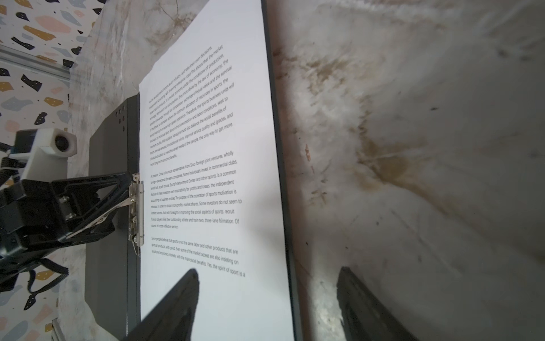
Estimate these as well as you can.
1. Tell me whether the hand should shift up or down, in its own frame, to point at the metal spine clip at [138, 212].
down
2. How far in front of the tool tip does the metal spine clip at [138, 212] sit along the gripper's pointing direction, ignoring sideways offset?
5.0in
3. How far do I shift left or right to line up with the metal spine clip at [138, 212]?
6.2in left
